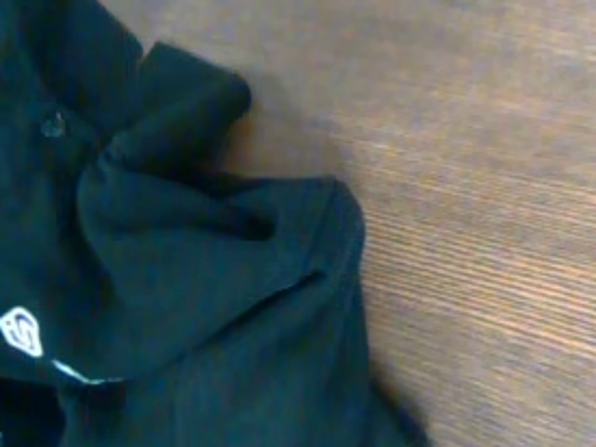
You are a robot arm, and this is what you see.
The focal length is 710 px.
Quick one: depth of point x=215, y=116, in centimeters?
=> About 31.2cm.
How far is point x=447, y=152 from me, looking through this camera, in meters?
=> About 0.290m.
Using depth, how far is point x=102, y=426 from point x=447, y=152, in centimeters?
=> About 17.6cm.
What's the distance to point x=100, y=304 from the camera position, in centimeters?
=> About 29.0cm.
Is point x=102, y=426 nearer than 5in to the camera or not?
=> No.
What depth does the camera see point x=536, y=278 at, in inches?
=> About 10.5in.
